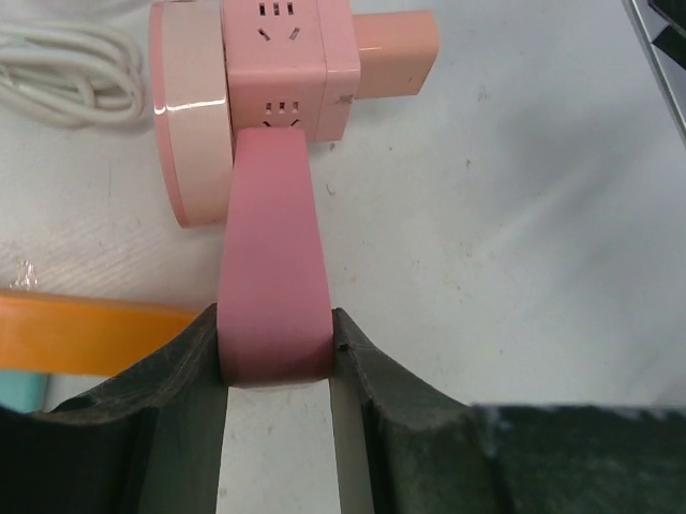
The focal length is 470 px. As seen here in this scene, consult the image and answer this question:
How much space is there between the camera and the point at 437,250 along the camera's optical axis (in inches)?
12.99

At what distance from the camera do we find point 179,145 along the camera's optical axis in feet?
0.552

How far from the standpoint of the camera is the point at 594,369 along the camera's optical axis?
38.6 cm

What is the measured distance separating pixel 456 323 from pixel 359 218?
0.102 metres

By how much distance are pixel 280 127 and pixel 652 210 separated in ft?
1.199

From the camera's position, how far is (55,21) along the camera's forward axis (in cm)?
21.6

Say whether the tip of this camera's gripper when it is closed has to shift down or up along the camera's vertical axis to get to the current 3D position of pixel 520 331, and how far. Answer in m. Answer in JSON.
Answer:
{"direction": "down", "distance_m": 0.037}

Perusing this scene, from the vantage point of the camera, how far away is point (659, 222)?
0.427 meters

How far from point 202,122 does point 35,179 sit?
124mm

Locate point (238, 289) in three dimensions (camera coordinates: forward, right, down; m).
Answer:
(0.137, -0.031, 0.010)

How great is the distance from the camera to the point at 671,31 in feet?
0.737

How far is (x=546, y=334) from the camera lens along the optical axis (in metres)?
0.367

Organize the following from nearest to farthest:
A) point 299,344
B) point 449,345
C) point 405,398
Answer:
point 405,398 < point 299,344 < point 449,345

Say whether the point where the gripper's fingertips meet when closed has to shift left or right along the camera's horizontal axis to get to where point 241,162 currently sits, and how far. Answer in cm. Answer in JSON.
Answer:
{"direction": "left", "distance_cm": 2.0}

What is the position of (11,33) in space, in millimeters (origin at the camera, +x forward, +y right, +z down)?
(201, -154, -104)

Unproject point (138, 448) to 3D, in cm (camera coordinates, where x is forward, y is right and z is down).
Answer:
(5.9, -2.7, 2.6)

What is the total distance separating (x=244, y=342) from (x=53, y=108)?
0.594ft

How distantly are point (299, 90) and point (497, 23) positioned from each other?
23.9cm

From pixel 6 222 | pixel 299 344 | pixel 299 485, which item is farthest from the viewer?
pixel 299 485

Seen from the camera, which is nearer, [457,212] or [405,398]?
[405,398]

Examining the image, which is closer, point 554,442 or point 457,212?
point 554,442

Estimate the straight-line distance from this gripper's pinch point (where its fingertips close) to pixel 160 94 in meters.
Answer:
0.092

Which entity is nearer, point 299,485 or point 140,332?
point 140,332

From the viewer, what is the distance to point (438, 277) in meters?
0.329

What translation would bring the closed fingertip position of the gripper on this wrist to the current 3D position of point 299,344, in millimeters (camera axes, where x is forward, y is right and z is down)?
(-18, 8, 6)

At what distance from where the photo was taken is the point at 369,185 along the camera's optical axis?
31.0 centimetres

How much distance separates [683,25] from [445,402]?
15.6cm
